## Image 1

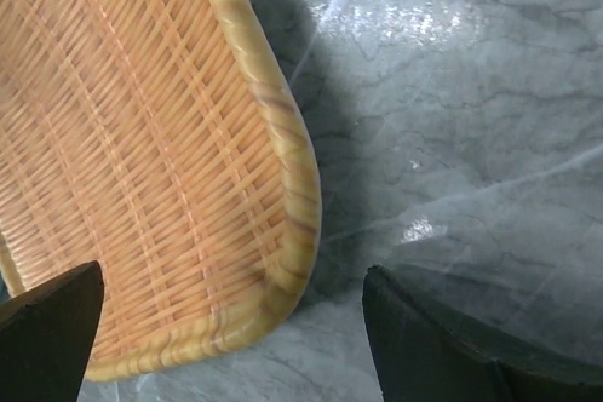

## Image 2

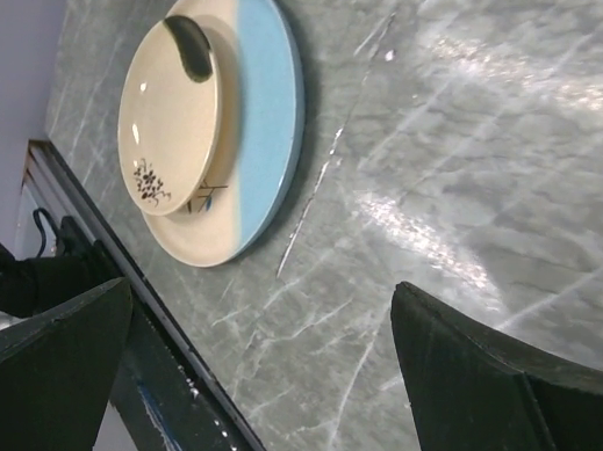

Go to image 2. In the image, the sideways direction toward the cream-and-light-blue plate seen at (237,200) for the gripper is left.
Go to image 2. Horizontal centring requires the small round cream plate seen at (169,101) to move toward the right.
